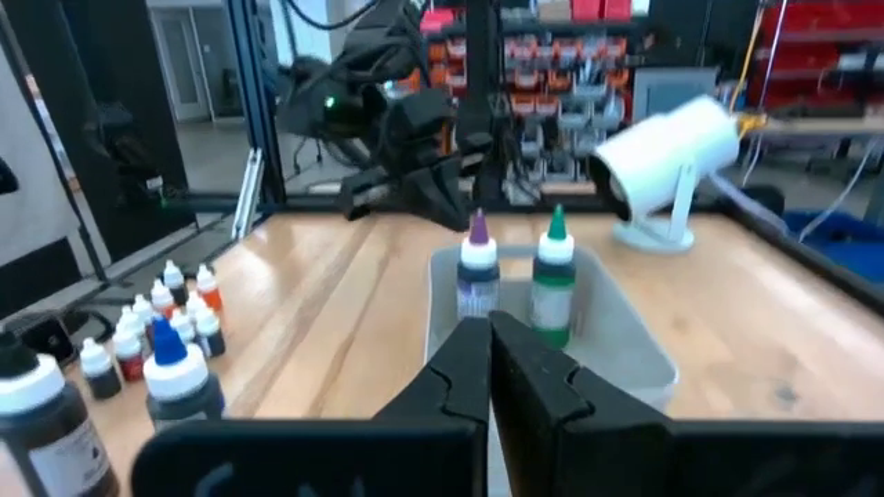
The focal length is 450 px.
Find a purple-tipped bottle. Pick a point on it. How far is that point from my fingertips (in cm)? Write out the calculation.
Where the fingertips would meet: at (487, 326), depth ≈ 10.9 cm
Purple-tipped bottle: at (477, 267), depth ≈ 34.2 cm
Ahead = object depth − fingertip depth = 34.2 − 10.9 = 23.3 cm
Right of the fingertips ≈ 1.4 cm
Down from the fingertips ≈ -0.6 cm
Straight-line distance = √(ahead² + right² + down²) = √(23.3² + 1.4² + (-0.6)²) = 23.3 cm
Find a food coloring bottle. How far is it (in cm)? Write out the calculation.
Pixel: (554, 278)
Edges: (534, 275), (575, 278)
Apparent span = √((575 − 534)² + (278 − 275)²) = 41 px
Physical span ≈ 3.2 cm
Distance = focal length × physical span / apparent span = 450 × 3.2 / 41 = 35.1 cm
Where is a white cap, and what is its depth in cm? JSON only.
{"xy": [176, 380], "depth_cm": 22.5}
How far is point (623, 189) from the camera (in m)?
0.540
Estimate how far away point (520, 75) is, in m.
2.152
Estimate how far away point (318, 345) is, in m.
0.406
